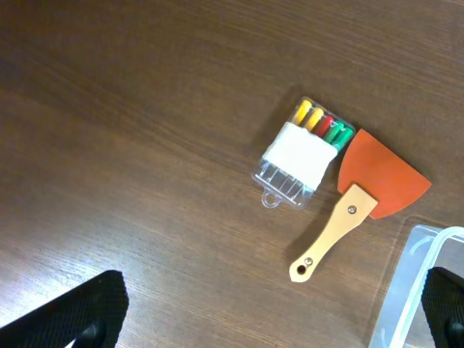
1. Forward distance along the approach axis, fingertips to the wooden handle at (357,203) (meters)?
0.228 m along the approach axis.
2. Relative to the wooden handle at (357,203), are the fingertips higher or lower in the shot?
The fingertips are lower in the shot.
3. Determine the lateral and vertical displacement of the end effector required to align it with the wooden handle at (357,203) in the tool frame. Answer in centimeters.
You'd move 8.9 cm right and 11.0 cm down.
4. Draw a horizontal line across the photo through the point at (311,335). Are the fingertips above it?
Yes.
